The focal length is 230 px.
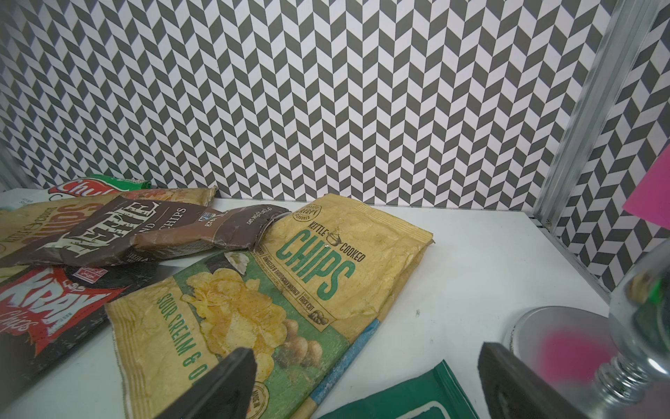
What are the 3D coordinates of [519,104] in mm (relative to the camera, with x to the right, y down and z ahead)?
(284, -173, 387)

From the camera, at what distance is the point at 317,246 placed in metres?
0.32

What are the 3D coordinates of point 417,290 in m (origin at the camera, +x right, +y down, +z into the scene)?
(0.086, 0.084, 0.286)

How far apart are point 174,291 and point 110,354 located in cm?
7.0

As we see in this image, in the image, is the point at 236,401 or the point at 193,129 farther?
the point at 193,129

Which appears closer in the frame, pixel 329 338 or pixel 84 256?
pixel 329 338

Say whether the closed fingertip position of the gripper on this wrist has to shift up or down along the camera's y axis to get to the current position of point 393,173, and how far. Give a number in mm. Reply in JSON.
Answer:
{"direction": "up", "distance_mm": 131}

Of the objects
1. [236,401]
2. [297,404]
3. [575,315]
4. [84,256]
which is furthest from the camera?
[84,256]

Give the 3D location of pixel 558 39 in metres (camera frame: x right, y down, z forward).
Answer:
(0.307, -0.241, 0.340)

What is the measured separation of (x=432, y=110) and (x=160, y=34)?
0.48m

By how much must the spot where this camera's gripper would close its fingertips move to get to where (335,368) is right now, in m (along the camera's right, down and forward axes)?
(-0.015, 0.077, 0.118)

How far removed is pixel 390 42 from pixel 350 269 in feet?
1.08

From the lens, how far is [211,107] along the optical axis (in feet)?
1.46

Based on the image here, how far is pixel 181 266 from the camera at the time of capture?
321mm

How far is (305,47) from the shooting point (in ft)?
1.25

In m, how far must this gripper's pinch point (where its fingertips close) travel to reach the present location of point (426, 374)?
0.15

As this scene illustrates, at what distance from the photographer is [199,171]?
513mm

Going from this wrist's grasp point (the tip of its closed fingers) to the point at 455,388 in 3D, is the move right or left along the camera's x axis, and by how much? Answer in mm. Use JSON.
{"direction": "right", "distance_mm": 86}

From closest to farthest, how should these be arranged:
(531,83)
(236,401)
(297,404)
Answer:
(236,401)
(297,404)
(531,83)

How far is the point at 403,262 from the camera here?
291 mm

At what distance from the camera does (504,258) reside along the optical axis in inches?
13.56

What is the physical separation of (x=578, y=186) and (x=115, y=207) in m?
0.77

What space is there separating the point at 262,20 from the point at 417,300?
0.45m

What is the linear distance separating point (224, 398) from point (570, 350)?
30.1cm

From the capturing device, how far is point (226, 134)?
46.8cm

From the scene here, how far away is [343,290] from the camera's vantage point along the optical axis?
0.896 feet

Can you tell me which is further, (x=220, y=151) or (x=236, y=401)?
(x=220, y=151)
